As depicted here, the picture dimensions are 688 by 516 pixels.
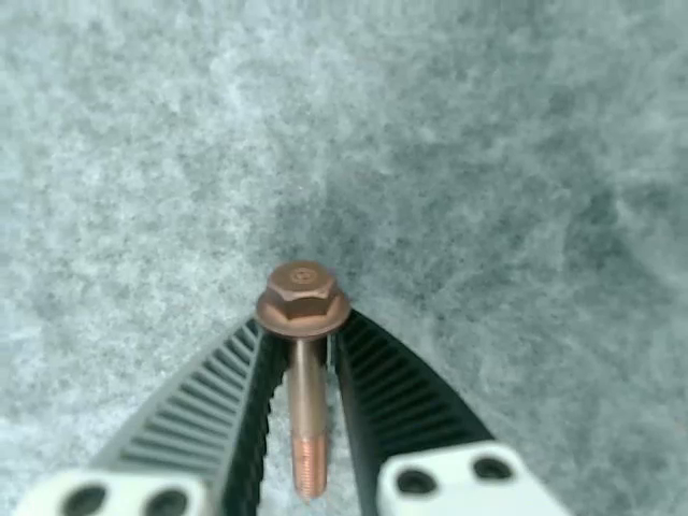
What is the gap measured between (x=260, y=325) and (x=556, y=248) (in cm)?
7.9

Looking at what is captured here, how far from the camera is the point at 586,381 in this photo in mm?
136

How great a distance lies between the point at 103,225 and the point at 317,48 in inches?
2.83

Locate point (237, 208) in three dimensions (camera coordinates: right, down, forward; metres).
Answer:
(-0.028, -0.014, 0.128)

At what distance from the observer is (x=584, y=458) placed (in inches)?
5.55

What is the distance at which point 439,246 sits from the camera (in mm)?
129

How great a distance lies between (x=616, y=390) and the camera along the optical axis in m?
0.136

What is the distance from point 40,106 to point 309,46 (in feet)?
0.228

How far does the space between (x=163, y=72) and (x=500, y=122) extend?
0.085 meters

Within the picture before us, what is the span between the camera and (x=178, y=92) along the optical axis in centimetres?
12.2

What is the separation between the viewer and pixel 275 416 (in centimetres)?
13.7

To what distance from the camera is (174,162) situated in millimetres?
126

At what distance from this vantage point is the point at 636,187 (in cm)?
12.5

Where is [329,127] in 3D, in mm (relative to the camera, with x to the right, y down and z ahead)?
(-3, -34, 123)

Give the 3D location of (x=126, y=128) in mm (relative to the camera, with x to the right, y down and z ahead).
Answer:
(-55, -34, 124)

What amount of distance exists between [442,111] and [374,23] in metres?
0.027

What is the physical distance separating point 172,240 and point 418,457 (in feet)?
0.286

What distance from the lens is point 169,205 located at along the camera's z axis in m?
0.128
